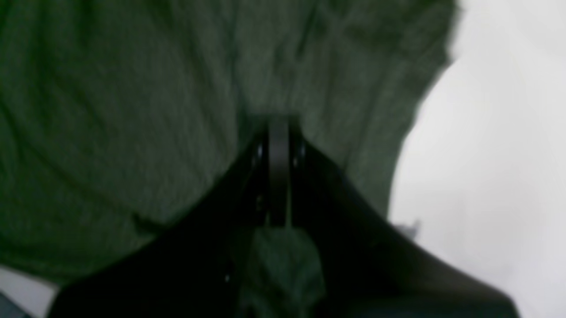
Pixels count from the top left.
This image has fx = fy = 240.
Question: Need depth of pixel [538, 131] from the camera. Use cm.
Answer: 14.0

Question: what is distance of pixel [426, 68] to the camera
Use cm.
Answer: 12.8

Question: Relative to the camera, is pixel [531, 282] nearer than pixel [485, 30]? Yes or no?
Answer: No

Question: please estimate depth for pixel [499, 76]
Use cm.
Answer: 13.2

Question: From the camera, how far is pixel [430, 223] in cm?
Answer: 15.7

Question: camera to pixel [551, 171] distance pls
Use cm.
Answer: 14.6

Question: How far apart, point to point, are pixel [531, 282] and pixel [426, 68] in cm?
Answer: 17.6

